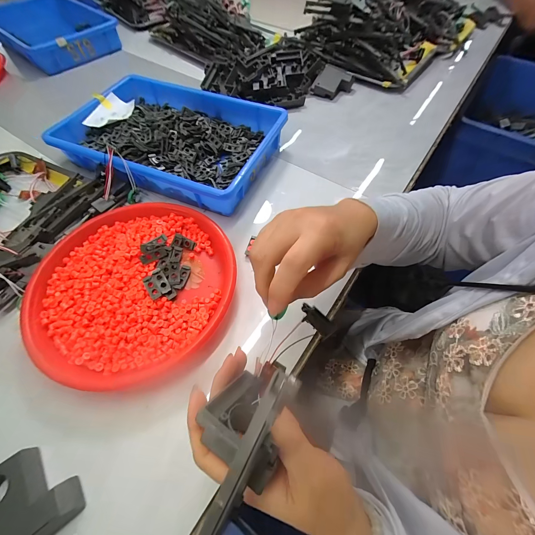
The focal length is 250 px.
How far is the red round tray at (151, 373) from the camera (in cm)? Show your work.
Edges: (22, 297), (232, 297)
Physical size ≈ 27.6 cm
Size in pixels = 232 - 22 = 210 px
Depth = focal length × physical size / size in pixels = 250 × 27.6 / 210 = 32.9 cm
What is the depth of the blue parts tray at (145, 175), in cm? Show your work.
Edges: (51, 126), (249, 188)
Physical size ≈ 38.8 cm
Size in pixels = √((249 - 51)² + (188 - 126)²) = 207 px
Depth = focal length × physical size / size in pixels = 250 × 38.8 / 207 = 46.9 cm
